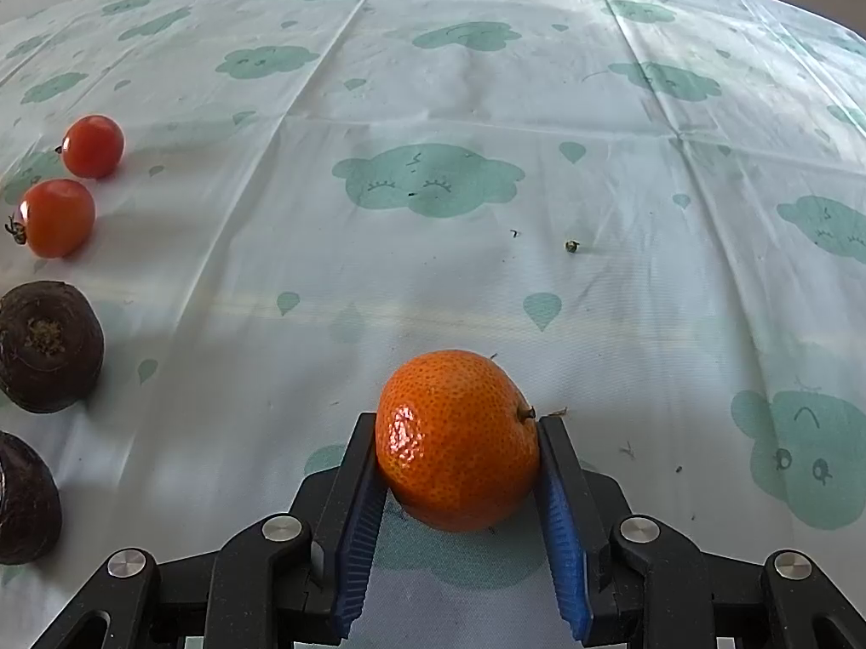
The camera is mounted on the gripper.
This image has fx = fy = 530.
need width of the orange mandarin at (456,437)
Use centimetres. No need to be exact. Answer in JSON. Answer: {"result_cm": 3}
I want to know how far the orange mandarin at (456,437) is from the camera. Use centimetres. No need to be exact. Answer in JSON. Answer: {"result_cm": 10}
